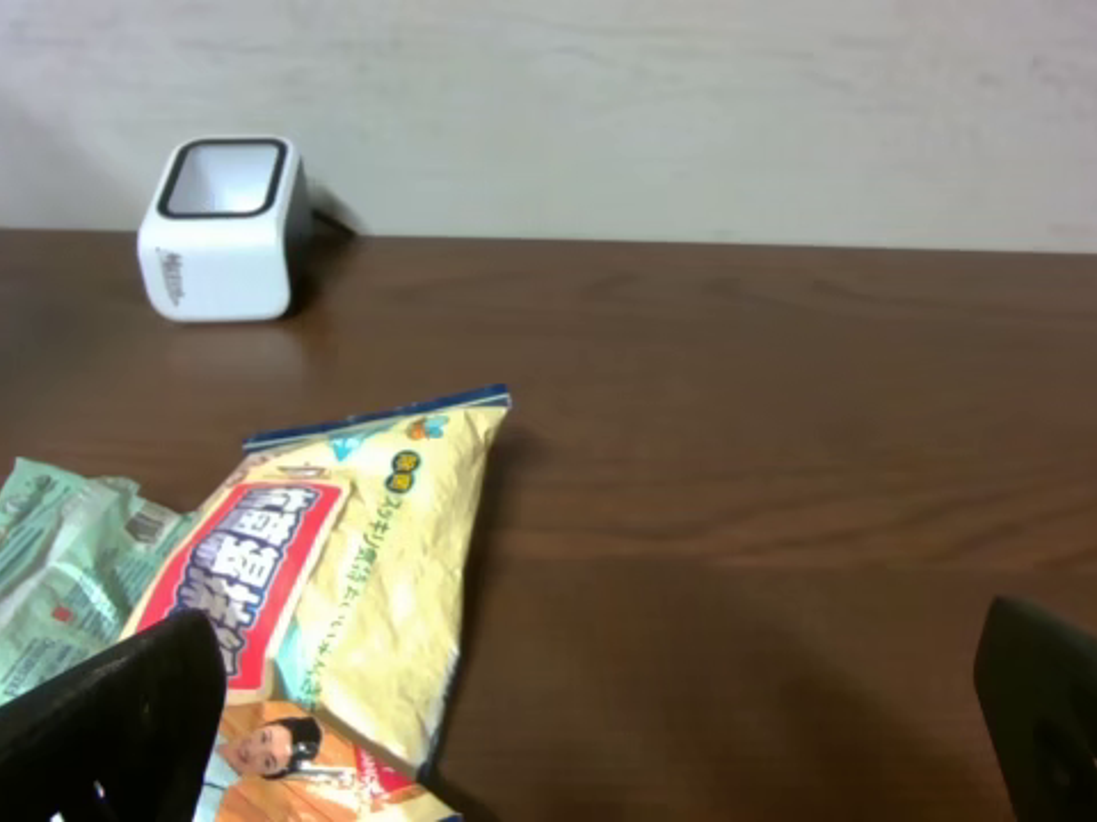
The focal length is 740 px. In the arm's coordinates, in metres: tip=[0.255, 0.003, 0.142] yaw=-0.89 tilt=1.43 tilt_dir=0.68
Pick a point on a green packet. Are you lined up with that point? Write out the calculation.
Green packet: pixel (17, 574)
Spot straight below the gripper: below the picture
Offset right in the picture ≈ -0.191 m
Offset up in the picture ≈ 0.115 m
Picture right, in the arm's axes = (cos(yaw), sin(yaw)) = (cos(-0.89), sin(-0.89)) = (0.629, -0.777)
Picture up, in the arm's axes = (-sin(yaw), cos(yaw)) = (0.777, 0.629)
Move = offset right × picture right + offset up × picture up = -0.191 × (0.629, -0.777) + 0.115 × (0.777, 0.629) = (-0.031, 0.221) m
New position = tip + move = (0.255, 0.003) + (-0.031, 0.221) = (0.224, 0.224) m
Distance to move = √((-0.031)² + 0.221²) = 0.223 m
Lined up (within 0.02 m)? 0.223 ≥ 0.02, so no
